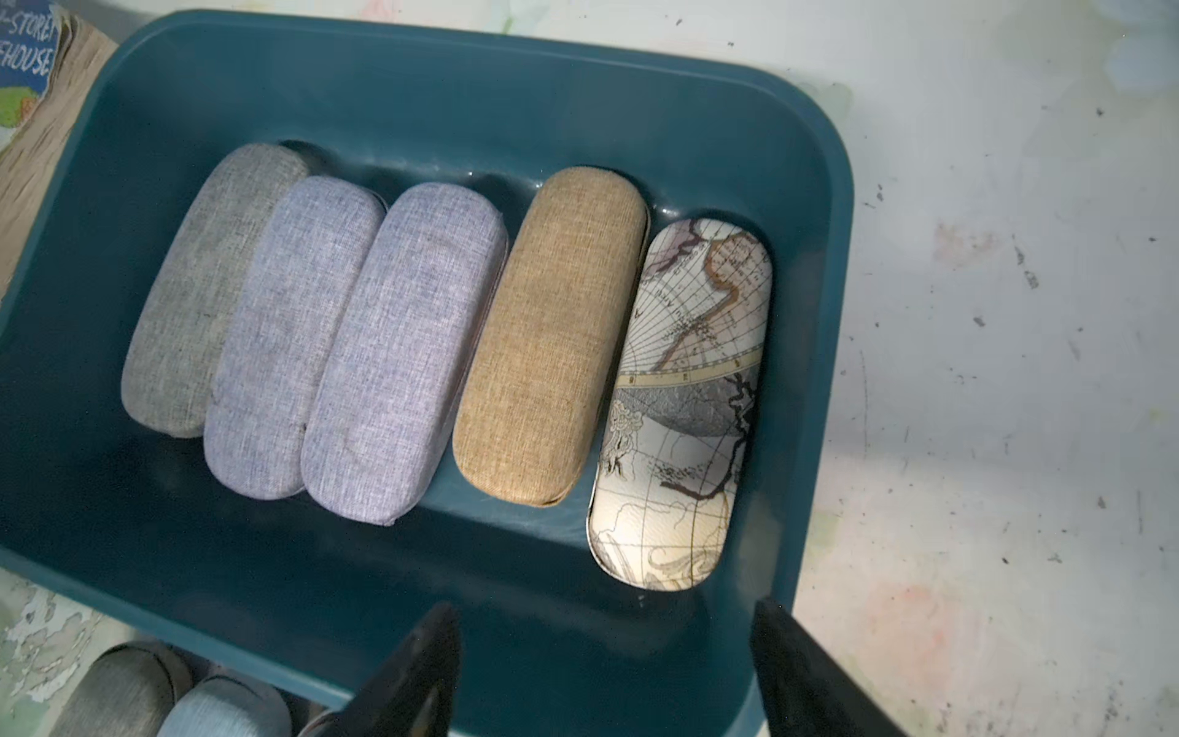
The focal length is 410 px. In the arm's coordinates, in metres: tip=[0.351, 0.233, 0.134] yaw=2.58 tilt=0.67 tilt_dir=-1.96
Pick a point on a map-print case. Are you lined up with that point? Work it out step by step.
Map-print case: at (685, 387)
Going straight down, the gripper lands at: (620, 546)
Error right in the picture ≈ 0.029 m
Error up in the picture ≈ 0.062 m
Picture right, in the arm's axes = (cos(yaw), sin(yaw)) = (cos(2.58), sin(2.58)) = (-0.846, 0.533)
Picture up, in the arm's axes = (-sin(yaw), cos(yaw)) = (-0.533, -0.846)
Move = error right × picture right + error up × picture up = 0.029 × (-0.846, 0.533) + 0.062 × (-0.533, -0.846) = (-0.058, -0.037) m
New position = tip + move = (0.351, 0.233) + (-0.058, -0.037) = (0.293, 0.196) m
Length of the move = √((-0.058)² + (-0.037)²) = 0.069 m
Lined up (within 0.02 m)? 0.069 ≥ 0.02, so no
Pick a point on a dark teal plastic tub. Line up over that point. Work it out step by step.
Dark teal plastic tub: at (292, 592)
Going straight down, the gripper lands at: (620, 546)
Error right in the picture ≈ -0.147 m
Error up in the picture ≈ -0.022 m
Picture right, in the arm's axes = (cos(yaw), sin(yaw)) = (cos(2.58), sin(2.58)) = (-0.846, 0.533)
Picture up, in the arm's axes = (-sin(yaw), cos(yaw)) = (-0.533, -0.846)
Move = error right × picture right + error up × picture up = -0.147 × (-0.846, 0.533) + (-0.022) × (-0.533, -0.846) = (0.136, -0.060) m
New position = tip + move = (0.351, 0.233) + (0.136, -0.060) = (0.487, 0.173) m
Length of the move = √(0.136² + (-0.060)²) = 0.149 m
Already lined up (within 0.02 m)? 0.149 ≥ 0.02, so no
